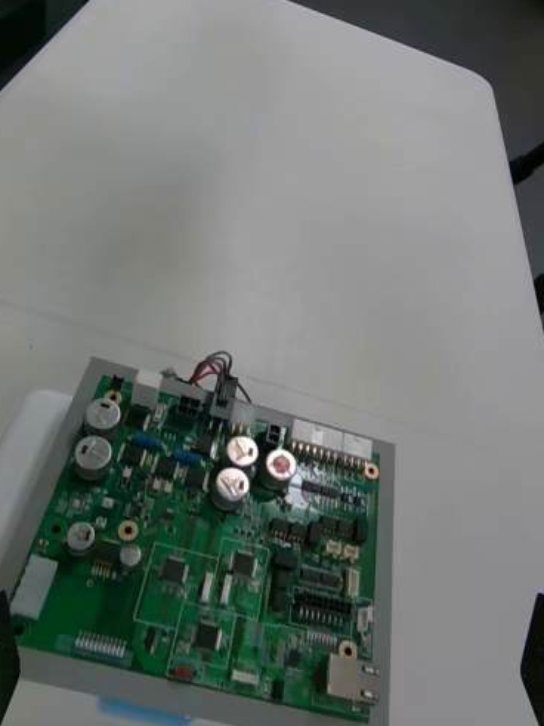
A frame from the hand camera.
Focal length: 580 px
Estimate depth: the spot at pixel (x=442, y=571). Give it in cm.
48.4 cm.
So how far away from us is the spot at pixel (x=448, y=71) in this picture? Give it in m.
1.088 m.
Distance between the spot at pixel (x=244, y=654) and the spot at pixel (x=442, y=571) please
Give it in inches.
10.3 in.
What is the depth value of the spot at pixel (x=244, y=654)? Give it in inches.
10.8 in.
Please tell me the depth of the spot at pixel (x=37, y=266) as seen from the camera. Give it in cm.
54.4 cm.
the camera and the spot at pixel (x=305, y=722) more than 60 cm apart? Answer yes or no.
No.
